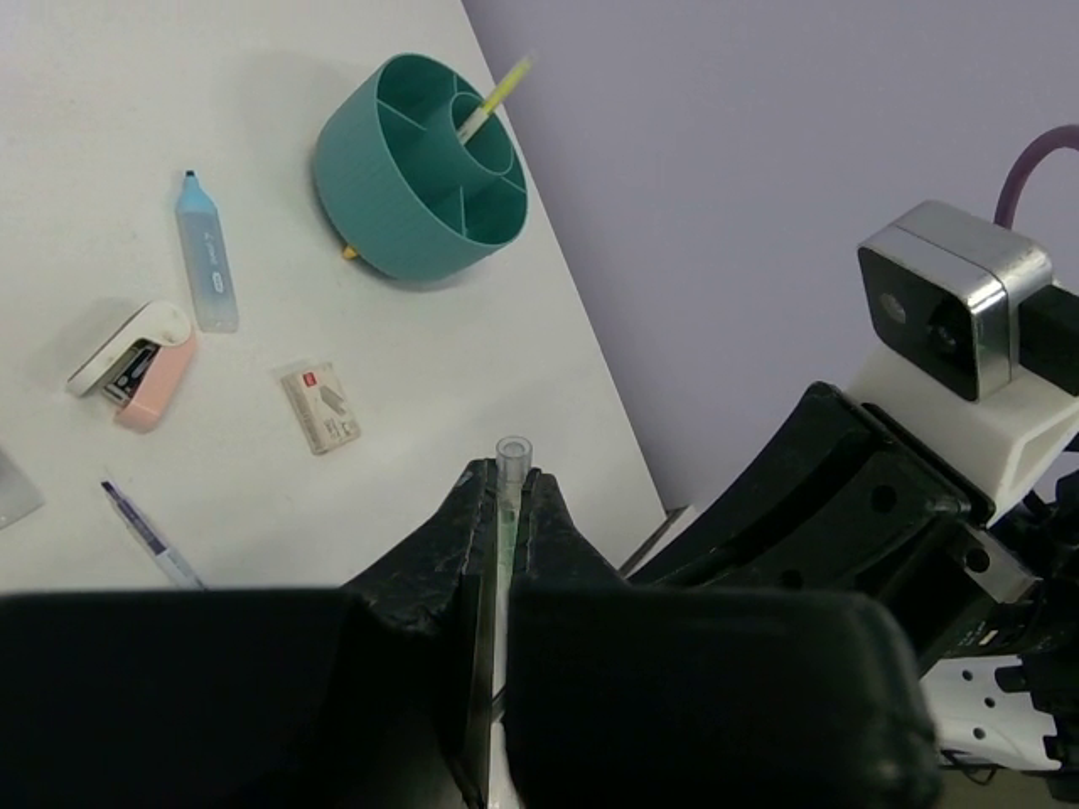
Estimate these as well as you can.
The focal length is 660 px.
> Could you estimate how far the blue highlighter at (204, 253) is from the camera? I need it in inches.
That's 15.5 in.
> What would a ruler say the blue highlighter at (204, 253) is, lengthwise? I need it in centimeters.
I'd say 10.5 cm.
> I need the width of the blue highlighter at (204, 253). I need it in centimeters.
Best guess: 2.3 cm.
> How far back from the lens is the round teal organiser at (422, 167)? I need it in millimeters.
460 mm.
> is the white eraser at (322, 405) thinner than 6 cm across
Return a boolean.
true
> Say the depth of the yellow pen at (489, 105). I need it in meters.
It's 0.468 m away.
